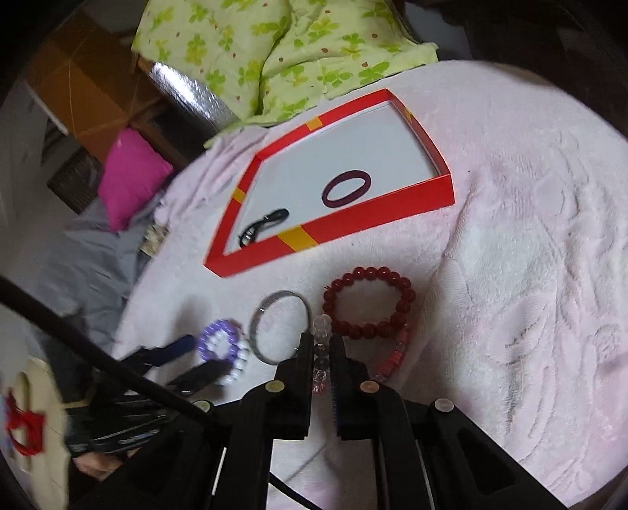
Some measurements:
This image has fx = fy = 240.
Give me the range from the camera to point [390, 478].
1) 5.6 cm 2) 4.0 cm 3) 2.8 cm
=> 2) 4.0 cm
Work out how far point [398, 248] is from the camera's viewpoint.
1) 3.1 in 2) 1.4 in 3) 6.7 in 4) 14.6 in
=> 3) 6.7 in
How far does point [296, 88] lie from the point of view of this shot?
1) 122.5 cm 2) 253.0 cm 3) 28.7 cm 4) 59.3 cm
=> 4) 59.3 cm
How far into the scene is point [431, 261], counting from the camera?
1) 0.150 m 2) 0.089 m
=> 1) 0.150 m
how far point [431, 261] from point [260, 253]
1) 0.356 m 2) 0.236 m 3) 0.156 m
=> 3) 0.156 m
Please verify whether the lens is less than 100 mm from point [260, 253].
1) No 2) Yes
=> 1) No
